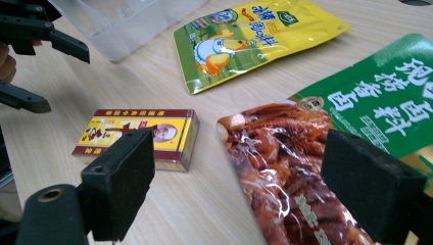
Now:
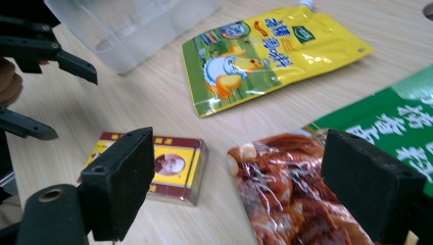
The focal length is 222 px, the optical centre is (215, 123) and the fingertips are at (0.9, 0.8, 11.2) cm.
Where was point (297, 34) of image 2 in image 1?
[282, 18]
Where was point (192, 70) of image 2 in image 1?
[183, 53]
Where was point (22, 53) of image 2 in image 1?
[16, 32]
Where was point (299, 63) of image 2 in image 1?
[283, 42]
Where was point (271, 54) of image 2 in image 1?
[257, 35]
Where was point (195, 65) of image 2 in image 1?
[186, 48]
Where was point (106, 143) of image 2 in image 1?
[101, 119]
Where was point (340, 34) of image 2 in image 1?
[321, 16]
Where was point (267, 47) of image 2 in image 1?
[253, 29]
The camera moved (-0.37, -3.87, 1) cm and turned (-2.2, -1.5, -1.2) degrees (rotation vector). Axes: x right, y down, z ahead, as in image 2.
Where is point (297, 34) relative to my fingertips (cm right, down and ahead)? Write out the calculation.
Same point in image 1: (282, 18)
Lens distortion: small
Without the rotation = (282, 18) rotated by (2.2, 1.5, 1.2) degrees = (292, 8)
Disparity in y = 8 - 34 = -26 px
Pixels from centre = 8 - 123 = -115 px
Depth = (focal length × move down - pixels from centre × move ahead) / disparity = (222 × (-3.87) - (-115) × 1) / (-26) = (-859.14 - (-115)) / (-26) = -744.14 / (-26) = 28.6 cm
Right of the camera = (x - centre x) × depth / focal length = (297 - 215) × 28.6 / 222 = 10.6 cm
Down from the camera = (y - centre y) × depth / focal length = (34 - 123) × 28.6 / 222 = -11.5 cm
Offset = (right, down, depth) - fingertips = (10.6, -11.5, 28.6) - (0.9, 0.8, 11.2) = (9.7, -12.3, 17.4) cm
Between the fingers? no
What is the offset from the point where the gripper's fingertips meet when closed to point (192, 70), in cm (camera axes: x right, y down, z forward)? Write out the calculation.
Same point in image 1: (183, 53)
Lens distortion: small
Without the rotation = (183, 53) rotated by (2.2, 1.5, 1.2) degrees = (190, 43)
Disparity in y = 43 - 70 = -27 px
Pixels from centre = 43 - 123 = -80 px
Depth = (focal length × move down - pixels from centre × move ahead) / disparity = (222 × (-3.87) - (-80) × 1) / (-27) = (-859.14 - (-80)) / (-27) = -779.14 / (-27) = 28.9 cm
Right of the camera = (x - centre x) × depth / focal length = (192 - 215) × 28.9 / 222 = -3.0 cm
Down from the camera = (y - centre y) × depth / focal length = (70 - 123) × 28.9 / 222 = -6.9 cm
Offset = (right, down, depth) - fingertips = (-3.0, -6.9, 28.9) - (0.9, 0.8, 11.2) = (-3.9, -7.7, 17.7) cm
Between the fingers? no
